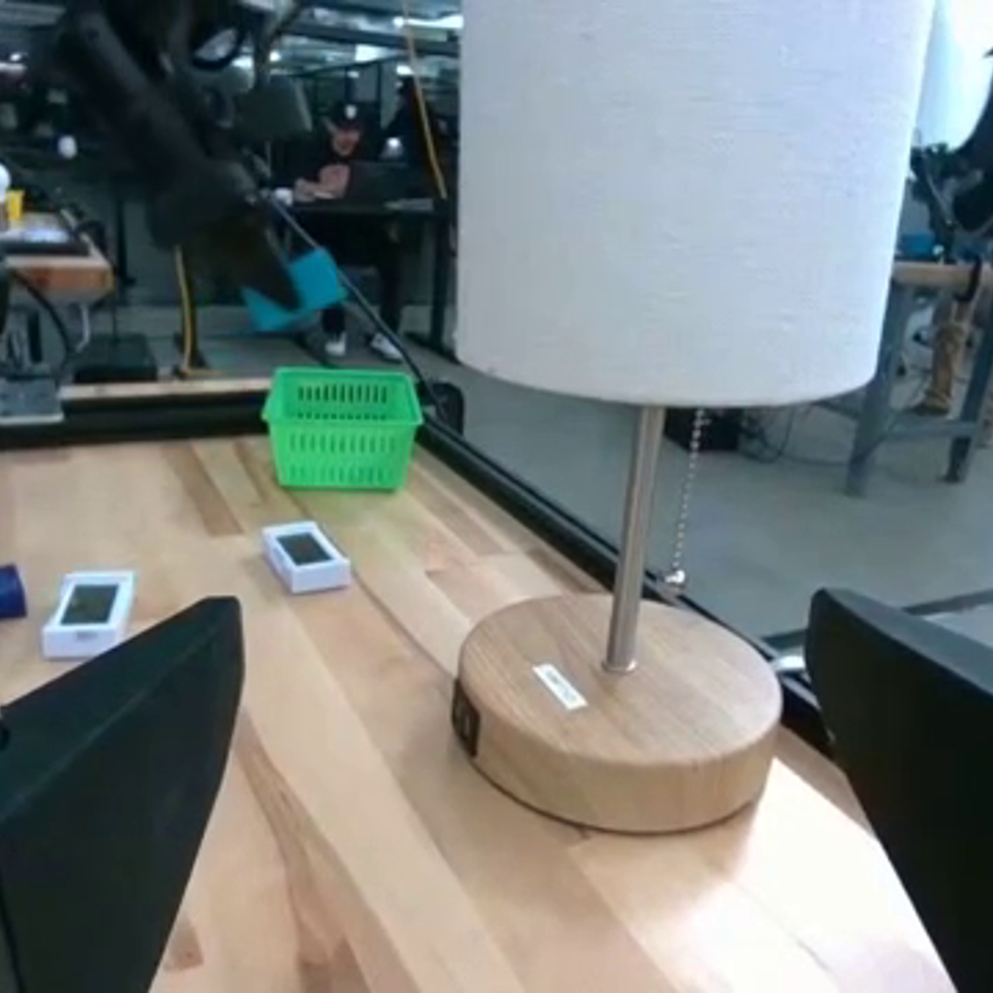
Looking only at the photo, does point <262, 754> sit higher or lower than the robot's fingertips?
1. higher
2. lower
2

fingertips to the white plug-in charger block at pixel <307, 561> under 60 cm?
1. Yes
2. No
1

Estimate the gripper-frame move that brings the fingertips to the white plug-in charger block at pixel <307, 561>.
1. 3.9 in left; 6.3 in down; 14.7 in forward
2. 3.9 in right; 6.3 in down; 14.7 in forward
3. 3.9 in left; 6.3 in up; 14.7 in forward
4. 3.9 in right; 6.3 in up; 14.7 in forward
1

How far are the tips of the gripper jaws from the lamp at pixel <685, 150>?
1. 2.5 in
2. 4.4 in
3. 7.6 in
3

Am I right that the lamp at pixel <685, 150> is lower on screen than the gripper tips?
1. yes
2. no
2

